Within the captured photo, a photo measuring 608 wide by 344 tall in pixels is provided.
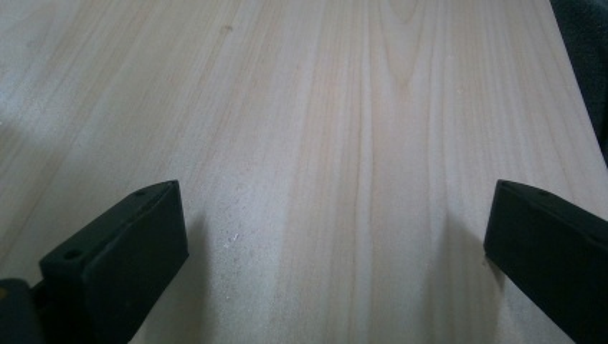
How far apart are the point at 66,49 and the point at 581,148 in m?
0.213

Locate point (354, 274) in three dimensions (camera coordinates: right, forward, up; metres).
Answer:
(0.015, 0.094, -0.031)

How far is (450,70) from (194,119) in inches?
4.22

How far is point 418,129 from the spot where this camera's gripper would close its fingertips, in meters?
0.041

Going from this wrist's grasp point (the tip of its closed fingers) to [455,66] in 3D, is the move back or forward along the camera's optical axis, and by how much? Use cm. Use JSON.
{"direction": "forward", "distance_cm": 1.9}

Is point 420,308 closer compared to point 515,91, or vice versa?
point 420,308

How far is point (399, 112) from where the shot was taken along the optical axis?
0.397 feet

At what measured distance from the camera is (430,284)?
0.303 feet

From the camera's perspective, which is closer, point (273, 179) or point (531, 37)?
point (273, 179)

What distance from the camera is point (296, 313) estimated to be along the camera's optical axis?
8.9 centimetres

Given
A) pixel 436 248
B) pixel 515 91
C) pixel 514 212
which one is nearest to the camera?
pixel 514 212

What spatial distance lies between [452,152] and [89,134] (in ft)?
0.442

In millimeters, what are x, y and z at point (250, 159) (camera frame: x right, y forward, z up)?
(-19, 111, 4)

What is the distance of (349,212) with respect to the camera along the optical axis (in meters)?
0.103

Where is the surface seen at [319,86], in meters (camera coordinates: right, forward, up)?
(0.006, 0.127, 0.035)

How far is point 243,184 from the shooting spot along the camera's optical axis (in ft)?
0.352

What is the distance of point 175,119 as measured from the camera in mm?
119

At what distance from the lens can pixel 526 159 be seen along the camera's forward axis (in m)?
0.112

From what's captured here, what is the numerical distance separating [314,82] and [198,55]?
52 mm

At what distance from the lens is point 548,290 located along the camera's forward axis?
6.3cm

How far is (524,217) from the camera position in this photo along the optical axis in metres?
0.068

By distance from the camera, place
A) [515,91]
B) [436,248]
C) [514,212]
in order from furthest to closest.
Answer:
1. [515,91]
2. [436,248]
3. [514,212]

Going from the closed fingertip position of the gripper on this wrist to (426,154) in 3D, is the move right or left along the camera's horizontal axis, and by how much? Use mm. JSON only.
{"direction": "right", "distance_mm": 35}

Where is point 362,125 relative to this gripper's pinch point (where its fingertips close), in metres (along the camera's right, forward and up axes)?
(0.012, 0.005, 0.025)

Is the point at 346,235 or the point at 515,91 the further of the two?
the point at 515,91

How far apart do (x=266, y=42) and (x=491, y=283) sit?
12.5 centimetres

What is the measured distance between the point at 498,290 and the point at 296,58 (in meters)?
0.112
